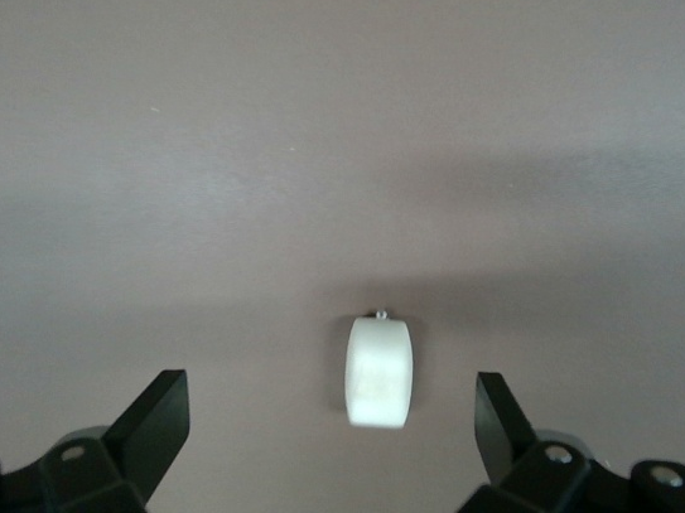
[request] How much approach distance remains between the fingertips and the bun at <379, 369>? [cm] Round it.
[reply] 11
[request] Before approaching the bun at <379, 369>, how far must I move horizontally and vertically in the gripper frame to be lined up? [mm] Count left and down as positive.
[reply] (-20, 33)
